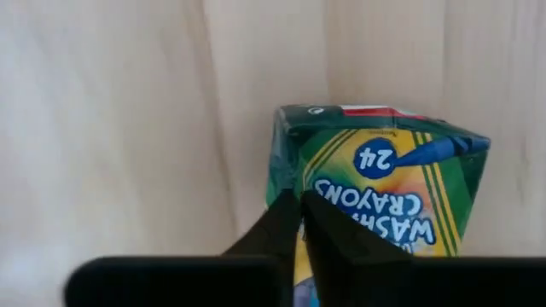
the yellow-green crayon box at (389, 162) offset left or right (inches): right by 1.2
